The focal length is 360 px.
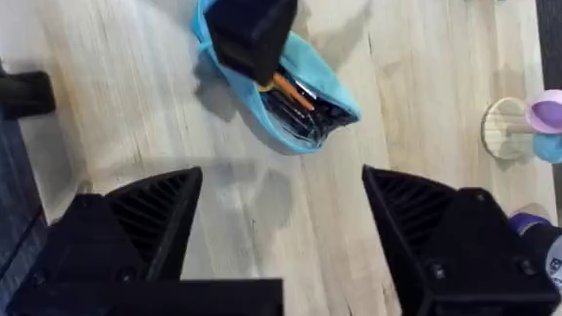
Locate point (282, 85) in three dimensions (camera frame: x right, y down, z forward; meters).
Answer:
(0.002, -0.087, 0.426)

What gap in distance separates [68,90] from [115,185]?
121 millimetres

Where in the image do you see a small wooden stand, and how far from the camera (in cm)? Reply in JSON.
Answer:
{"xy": [509, 127], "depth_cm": 57.6}

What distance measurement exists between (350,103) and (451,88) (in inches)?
9.07

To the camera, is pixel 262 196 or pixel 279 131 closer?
pixel 279 131

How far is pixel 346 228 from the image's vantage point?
1.715 ft

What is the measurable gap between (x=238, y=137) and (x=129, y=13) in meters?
0.20

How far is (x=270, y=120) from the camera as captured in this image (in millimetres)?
386

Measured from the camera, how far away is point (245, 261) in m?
0.48

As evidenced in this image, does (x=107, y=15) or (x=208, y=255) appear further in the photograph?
(x=208, y=255)

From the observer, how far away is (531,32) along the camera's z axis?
0.59 meters

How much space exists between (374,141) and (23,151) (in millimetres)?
1119

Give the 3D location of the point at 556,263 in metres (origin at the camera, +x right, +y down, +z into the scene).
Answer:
(0.423, 0.162, 0.559)

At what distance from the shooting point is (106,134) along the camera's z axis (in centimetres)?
41.9

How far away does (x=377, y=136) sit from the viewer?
522mm

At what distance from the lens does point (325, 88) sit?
40.9 cm

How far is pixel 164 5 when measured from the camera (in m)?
0.42

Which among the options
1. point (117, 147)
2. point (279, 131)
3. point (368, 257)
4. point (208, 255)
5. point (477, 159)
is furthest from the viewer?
point (477, 159)
